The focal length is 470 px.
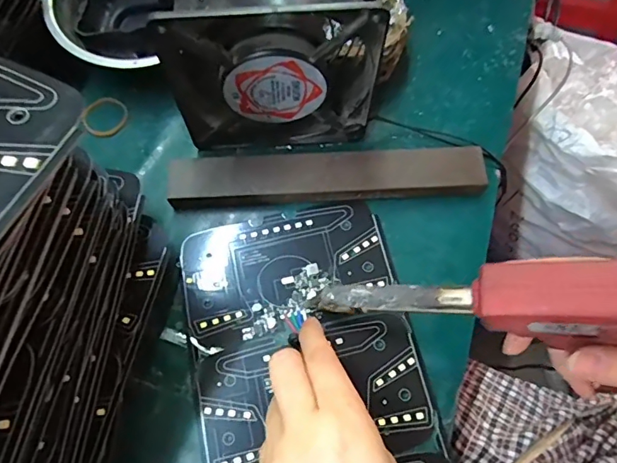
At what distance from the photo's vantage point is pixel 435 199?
1.041 feet

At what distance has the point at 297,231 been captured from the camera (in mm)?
311

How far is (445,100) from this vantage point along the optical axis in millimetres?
351

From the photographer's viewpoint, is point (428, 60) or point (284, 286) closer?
point (284, 286)

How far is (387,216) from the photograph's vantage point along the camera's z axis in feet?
1.034

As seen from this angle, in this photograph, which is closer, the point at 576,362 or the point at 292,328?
the point at 576,362

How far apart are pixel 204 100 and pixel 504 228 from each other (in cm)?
62.0

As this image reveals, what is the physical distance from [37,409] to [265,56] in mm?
199

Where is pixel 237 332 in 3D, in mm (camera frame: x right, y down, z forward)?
(-44, 62, 289)

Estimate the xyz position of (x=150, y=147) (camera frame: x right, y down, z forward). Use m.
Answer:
(-0.113, -0.060, 0.334)

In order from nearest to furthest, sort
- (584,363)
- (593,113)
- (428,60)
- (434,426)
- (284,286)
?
(584,363) < (434,426) < (284,286) < (428,60) < (593,113)

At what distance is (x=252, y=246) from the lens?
308 millimetres

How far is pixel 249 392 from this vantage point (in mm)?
276

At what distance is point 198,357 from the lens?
0.930 feet

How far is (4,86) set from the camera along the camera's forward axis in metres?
0.159

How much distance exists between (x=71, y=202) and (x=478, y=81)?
0.966 feet

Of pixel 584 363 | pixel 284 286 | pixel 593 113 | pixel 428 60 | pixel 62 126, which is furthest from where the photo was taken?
pixel 593 113

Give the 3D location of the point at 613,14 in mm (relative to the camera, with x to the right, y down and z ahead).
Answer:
(763, -542, 1187)

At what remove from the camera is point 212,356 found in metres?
0.284

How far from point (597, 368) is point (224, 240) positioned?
0.714 ft

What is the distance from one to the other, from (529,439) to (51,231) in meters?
0.352

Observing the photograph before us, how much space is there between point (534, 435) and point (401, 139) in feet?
0.800

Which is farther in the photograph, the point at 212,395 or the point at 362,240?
the point at 362,240
